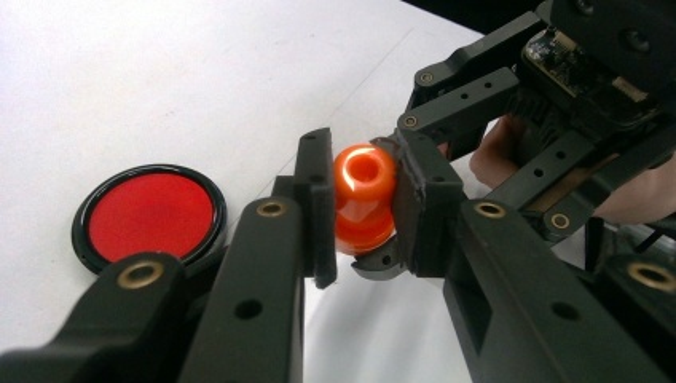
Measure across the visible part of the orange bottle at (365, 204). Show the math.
Real size ~ 3.4 cm
Opposite edges: (365, 144), (365, 252)
Apparent size = 252 - 144 = 108 px
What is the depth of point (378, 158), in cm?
10.2
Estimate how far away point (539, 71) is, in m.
0.128
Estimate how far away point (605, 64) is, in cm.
11.7
